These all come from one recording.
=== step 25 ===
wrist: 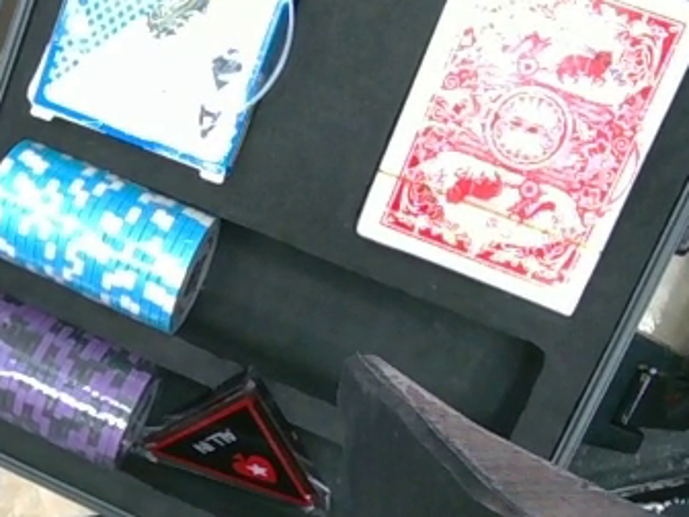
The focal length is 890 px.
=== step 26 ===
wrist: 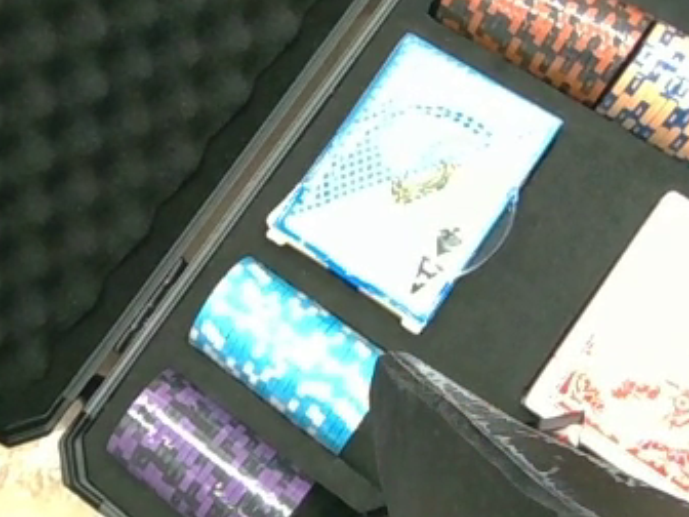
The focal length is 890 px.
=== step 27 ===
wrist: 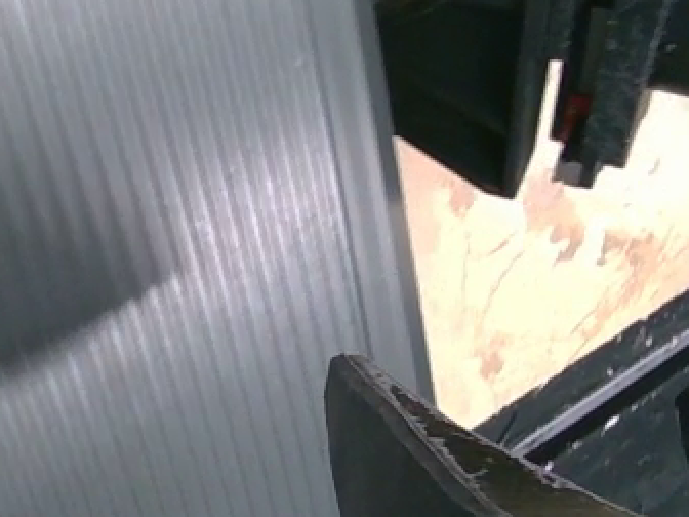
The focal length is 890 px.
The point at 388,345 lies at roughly 212 millimetres from the camera.
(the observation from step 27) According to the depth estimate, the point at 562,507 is 89 millimetres from the camera.
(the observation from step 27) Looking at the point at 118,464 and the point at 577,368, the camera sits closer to the point at 118,464.
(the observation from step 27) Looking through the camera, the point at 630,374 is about 471 millimetres away.
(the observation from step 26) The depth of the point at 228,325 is 315 millimetres.
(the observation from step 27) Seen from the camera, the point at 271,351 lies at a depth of 194 millimetres.
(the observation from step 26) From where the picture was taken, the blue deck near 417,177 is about 326 millimetres away.
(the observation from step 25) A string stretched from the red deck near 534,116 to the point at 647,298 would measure 62 millimetres.
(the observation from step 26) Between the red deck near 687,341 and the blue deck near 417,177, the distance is 103 millimetres.
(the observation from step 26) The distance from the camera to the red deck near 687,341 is 321 millimetres.
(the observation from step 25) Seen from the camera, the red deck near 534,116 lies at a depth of 255 millimetres.
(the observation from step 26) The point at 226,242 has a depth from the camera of 336 millimetres.
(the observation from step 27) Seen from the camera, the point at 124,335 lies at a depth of 174 millimetres.
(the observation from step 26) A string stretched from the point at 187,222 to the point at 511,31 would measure 139 millimetres.
